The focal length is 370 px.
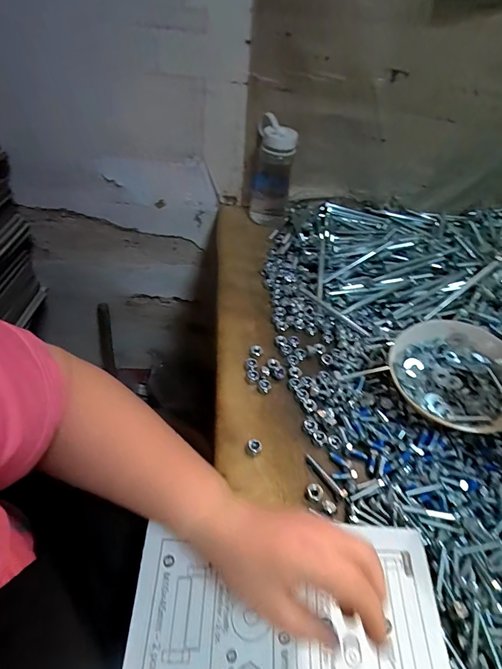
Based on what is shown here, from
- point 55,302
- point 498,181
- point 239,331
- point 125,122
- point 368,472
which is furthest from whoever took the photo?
point 55,302

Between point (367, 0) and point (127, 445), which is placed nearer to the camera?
point (127, 445)

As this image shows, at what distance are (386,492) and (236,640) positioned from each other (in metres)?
0.191

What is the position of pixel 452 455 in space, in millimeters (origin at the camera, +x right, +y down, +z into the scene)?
(223, 134, 410)

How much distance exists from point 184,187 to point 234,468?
59.6cm

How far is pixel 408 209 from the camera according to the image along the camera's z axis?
0.834 m

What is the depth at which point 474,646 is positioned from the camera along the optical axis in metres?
0.300

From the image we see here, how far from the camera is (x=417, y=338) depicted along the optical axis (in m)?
0.453

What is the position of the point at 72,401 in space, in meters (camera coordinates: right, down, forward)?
(-0.132, 0.050, 0.276)

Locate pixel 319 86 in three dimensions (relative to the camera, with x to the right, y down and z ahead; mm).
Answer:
(122, -443, 663)

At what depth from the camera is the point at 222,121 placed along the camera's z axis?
705mm

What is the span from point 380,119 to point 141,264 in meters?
0.590

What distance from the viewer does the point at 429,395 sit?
42.5 centimetres

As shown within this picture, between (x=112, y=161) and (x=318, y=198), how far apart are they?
426 mm

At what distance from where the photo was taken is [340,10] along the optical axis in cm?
58.4

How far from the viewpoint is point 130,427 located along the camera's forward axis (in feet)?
0.957

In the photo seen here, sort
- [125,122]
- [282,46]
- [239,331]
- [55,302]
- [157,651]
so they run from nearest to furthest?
[157,651] < [239,331] < [282,46] < [125,122] < [55,302]

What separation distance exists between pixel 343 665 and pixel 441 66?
2.821 ft

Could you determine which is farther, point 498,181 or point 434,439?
point 498,181

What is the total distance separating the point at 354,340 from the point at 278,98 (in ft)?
1.519

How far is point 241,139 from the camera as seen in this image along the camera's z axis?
727 mm

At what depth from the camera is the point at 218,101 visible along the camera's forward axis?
68.6cm

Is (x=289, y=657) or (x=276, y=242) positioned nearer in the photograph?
(x=289, y=657)
